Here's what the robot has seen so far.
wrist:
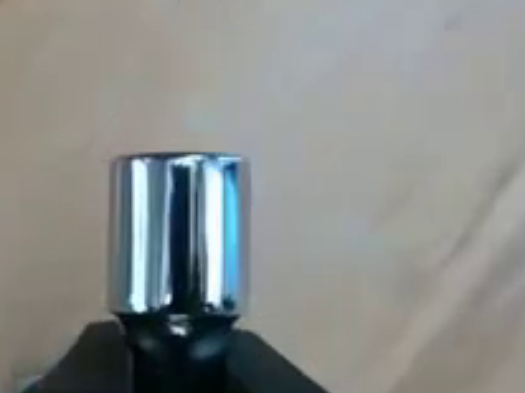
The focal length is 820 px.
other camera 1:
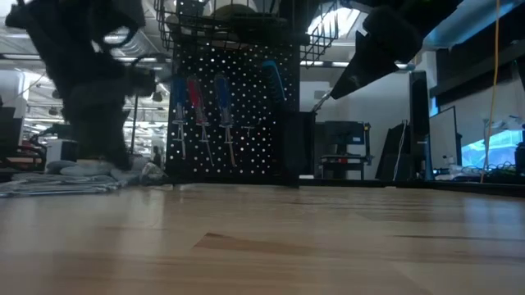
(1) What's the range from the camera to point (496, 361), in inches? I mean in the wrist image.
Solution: 6
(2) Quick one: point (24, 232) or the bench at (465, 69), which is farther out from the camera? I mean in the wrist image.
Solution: bench at (465, 69)
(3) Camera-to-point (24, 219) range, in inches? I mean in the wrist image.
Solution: 5
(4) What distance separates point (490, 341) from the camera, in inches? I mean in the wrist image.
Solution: 6
